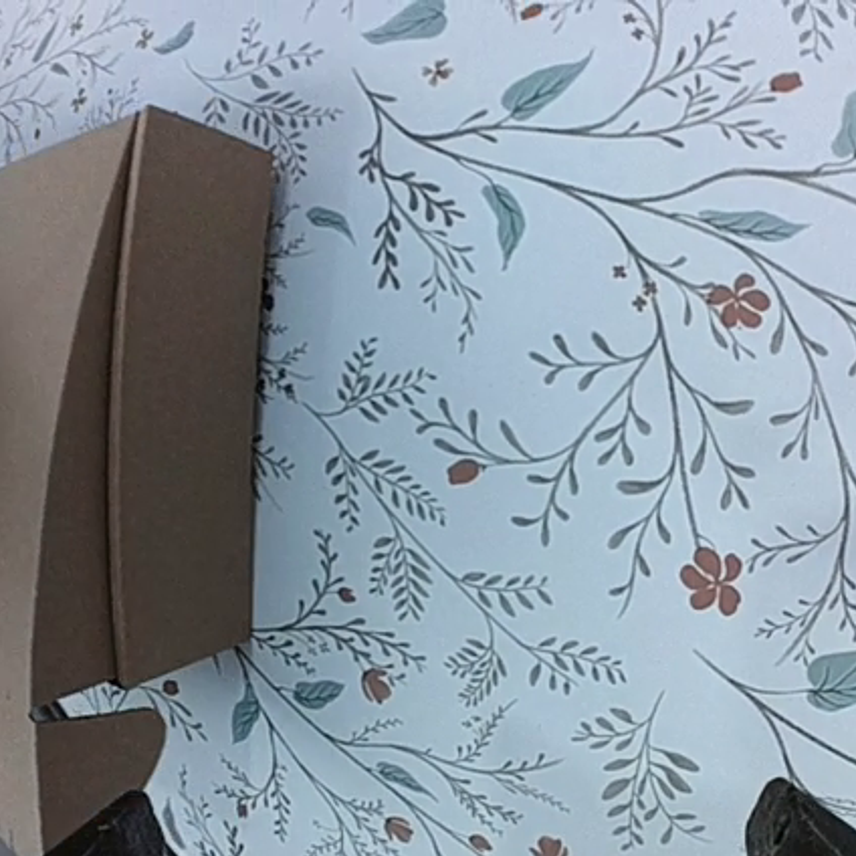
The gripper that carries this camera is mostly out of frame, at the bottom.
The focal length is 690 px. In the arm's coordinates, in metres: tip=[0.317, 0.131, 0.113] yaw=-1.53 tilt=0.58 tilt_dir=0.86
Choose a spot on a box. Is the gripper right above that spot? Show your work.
Box: at (43, 505)
Where the gripper would land: (615, 643)
Gap right in the image: about -0.137 m
Gap up in the image: about 0.045 m
Image right, in the arm's axes = (cos(yaw), sin(yaw)) = (cos(-1.53), sin(-1.53)) = (0.041, -0.999)
Image up, in the arm's axes = (-sin(yaw), cos(yaw)) = (0.999, 0.041)
Move = gap right * image right + gap up * image up = -0.137 * (0.041, -0.999) + 0.045 * (0.999, 0.041) = (0.039, 0.139) m
Target = tip + move = (0.317, 0.131) + (0.039, 0.139) = (0.356, 0.270) m
Distance to move = sqrt(0.039^2 + 0.139^2) = 0.144 m
Lined up (within 0.02 m)? 0.144 >= 0.02, so no
